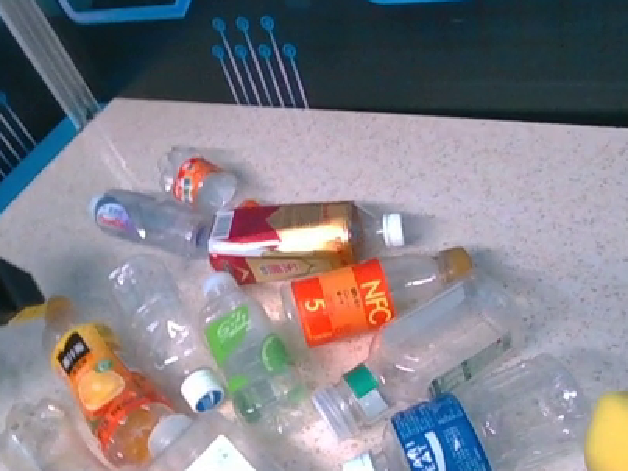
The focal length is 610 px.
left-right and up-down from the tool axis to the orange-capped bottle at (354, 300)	right by 61mm, then down by 217mm
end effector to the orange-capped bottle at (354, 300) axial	334mm
